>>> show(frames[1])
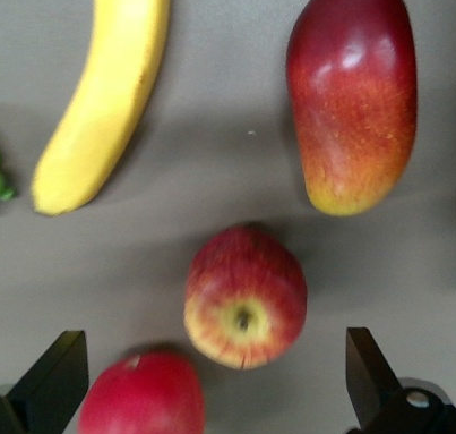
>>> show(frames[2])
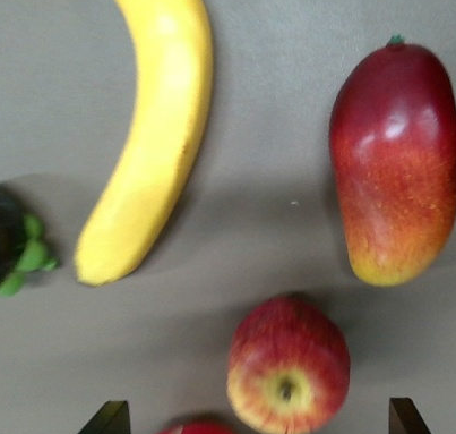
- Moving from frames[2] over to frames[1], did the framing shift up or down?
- Down.
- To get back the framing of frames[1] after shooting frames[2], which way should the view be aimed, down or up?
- Down.
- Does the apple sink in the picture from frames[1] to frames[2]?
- Yes.
